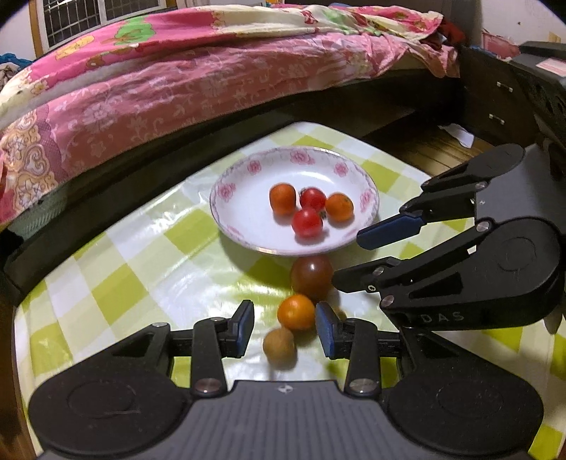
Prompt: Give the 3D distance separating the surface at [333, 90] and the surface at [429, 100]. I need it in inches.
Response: 26.7

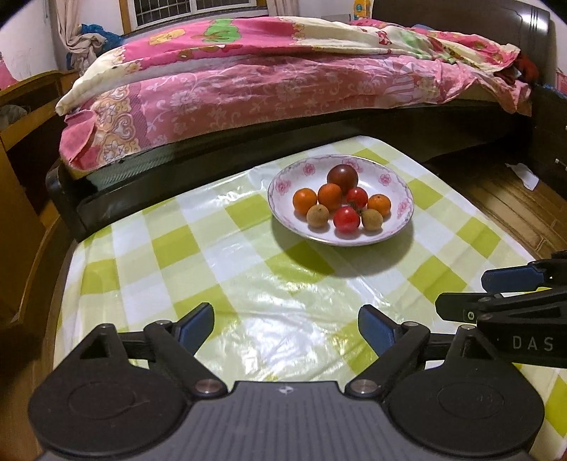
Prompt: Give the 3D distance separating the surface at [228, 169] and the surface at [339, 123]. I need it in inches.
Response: 8.5

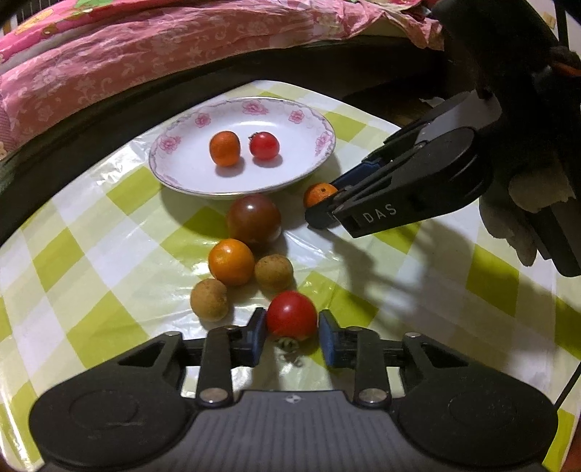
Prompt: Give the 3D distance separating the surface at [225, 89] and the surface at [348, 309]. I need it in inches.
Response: 14.3

